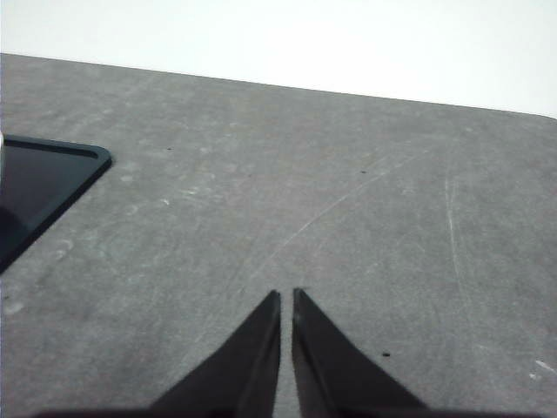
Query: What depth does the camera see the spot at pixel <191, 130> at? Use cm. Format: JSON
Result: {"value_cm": 50.4}
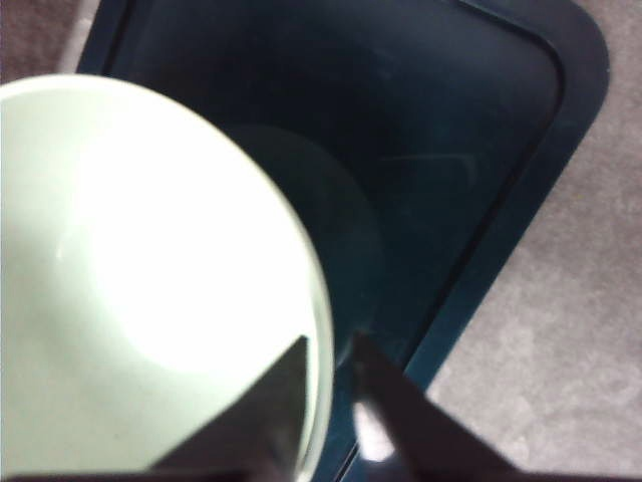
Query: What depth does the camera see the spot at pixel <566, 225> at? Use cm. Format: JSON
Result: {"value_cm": 14.1}
